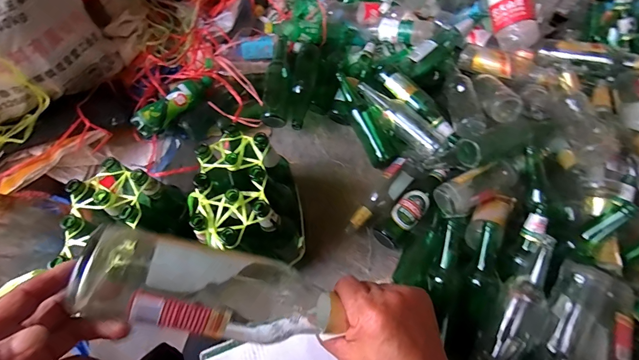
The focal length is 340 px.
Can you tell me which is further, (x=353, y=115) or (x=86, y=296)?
(x=353, y=115)

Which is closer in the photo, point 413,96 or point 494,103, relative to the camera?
point 494,103

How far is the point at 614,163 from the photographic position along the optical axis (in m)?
0.686

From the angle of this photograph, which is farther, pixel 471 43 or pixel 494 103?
pixel 471 43

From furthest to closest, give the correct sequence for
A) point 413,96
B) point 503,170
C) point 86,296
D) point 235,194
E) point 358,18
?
point 358,18, point 413,96, point 503,170, point 235,194, point 86,296

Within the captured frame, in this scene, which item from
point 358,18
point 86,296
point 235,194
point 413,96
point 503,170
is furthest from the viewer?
point 358,18

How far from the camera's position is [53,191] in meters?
0.844

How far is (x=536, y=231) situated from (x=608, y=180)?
205 mm

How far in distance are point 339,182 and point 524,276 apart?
439mm

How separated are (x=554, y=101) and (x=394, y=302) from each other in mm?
690

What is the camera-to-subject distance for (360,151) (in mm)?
898

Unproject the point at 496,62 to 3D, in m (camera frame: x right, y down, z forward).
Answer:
(0.434, -0.289, 0.839)

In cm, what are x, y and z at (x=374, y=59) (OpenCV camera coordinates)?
(15.1, -33.0, 92.9)

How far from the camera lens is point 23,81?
29.02 inches

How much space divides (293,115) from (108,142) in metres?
0.467

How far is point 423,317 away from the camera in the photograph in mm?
302

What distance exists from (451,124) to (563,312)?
41.8 cm

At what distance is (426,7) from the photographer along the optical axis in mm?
959

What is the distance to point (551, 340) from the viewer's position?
1.839 feet

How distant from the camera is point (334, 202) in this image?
0.879m

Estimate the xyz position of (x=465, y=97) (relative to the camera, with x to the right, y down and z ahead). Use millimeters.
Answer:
(360, -203, 844)

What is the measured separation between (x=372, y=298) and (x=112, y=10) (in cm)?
109.6

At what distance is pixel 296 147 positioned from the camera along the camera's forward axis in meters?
0.912
